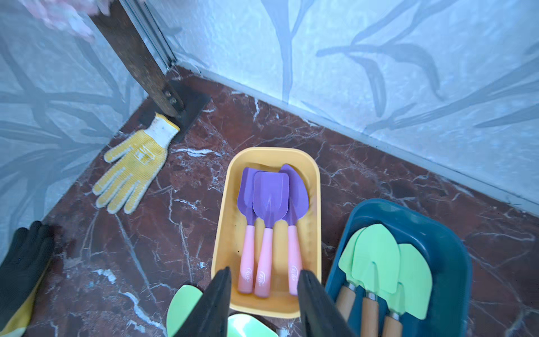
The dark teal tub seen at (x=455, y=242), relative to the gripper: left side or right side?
right

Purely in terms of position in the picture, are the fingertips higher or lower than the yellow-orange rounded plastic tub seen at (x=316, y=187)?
lower

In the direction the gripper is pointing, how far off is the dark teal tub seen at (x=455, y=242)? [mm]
143

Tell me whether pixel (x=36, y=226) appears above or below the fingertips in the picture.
above

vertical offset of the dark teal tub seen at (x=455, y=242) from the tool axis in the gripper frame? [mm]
down: 124

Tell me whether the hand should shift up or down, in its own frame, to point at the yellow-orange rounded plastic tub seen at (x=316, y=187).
down

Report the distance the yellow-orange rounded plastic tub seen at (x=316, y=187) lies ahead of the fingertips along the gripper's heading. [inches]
8.4

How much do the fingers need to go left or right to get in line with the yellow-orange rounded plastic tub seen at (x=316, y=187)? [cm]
right: 8.8

